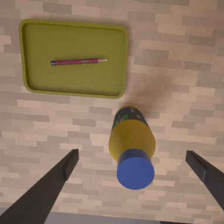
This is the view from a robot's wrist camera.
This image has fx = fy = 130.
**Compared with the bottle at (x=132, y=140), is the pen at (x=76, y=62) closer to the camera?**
no

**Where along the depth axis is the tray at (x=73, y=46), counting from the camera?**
22.6 cm

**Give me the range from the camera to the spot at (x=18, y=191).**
31.1 cm

